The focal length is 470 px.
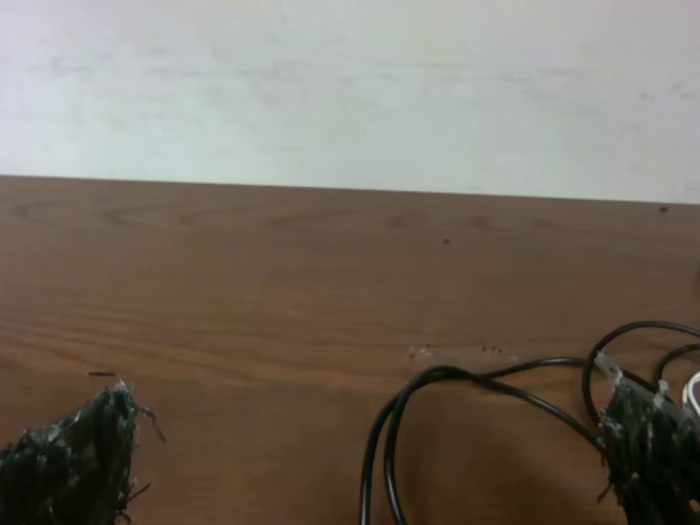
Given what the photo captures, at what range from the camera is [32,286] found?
0.424 meters

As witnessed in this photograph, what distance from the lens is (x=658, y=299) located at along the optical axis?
0.411m

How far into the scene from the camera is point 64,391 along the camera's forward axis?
319mm

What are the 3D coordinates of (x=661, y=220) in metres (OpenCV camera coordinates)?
(0.364, -0.049, 0.543)

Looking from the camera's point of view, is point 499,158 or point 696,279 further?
point 499,158

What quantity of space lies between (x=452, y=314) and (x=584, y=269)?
0.157m

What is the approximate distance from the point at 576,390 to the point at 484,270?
15.3cm

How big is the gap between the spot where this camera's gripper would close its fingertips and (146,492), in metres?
0.218

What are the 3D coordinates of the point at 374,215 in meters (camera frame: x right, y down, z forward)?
(0.028, -0.055, 0.551)

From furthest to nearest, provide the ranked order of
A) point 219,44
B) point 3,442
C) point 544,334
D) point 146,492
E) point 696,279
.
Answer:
point 219,44
point 696,279
point 544,334
point 3,442
point 146,492

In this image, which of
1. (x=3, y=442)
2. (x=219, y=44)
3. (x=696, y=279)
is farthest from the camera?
(x=219, y=44)

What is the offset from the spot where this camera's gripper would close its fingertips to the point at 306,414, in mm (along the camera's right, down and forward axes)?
(-29, 63, 209)

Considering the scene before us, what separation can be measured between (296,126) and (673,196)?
459mm

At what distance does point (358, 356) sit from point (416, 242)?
183mm

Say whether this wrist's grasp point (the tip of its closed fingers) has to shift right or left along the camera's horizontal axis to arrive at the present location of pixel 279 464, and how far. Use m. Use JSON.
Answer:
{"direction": "left", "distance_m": 0.042}

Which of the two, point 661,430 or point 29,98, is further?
point 29,98

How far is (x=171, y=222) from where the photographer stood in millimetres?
533

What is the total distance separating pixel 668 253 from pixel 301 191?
420 millimetres

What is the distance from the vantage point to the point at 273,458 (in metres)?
0.277

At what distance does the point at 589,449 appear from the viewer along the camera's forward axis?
282mm

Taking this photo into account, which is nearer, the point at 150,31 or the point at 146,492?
the point at 146,492

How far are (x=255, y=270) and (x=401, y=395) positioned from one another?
203mm

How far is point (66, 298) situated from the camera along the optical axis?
40.9 centimetres

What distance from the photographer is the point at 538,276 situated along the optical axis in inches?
17.43

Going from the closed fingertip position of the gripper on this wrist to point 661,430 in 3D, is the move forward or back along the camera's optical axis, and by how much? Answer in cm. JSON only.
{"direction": "back", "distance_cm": 1.7}

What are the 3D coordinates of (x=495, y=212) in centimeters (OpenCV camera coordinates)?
(17.3, -6.0, 55.9)

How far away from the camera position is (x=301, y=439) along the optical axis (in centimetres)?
28.8
